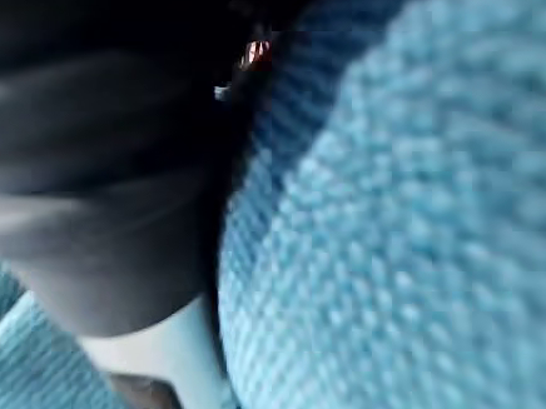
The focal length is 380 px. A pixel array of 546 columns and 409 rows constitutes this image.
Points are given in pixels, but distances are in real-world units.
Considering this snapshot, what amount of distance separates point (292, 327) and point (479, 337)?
0.114 feet

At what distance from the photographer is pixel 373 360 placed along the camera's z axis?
0.066m

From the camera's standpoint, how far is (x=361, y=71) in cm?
5.0

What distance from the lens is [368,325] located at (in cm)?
6.5

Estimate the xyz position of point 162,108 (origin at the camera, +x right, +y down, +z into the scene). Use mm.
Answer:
(-19, -16, 63)

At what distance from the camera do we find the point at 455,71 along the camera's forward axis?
4.3 centimetres

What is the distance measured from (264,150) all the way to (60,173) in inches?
1.41

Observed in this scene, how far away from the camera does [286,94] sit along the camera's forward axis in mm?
64

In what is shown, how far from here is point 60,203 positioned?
0.223 feet

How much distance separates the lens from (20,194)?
69 mm

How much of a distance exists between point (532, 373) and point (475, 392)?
10mm

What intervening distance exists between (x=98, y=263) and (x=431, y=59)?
7.2 centimetres

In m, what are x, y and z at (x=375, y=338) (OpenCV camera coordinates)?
(0.017, 0.022, 0.065)

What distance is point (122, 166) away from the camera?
0.067 m

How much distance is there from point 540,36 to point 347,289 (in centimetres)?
4.4

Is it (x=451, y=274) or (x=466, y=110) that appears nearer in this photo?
(x=466, y=110)

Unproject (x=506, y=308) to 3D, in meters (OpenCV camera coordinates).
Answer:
(0.041, 0.018, 0.069)

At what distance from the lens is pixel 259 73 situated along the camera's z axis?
0.237 ft

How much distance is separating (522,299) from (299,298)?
0.127ft
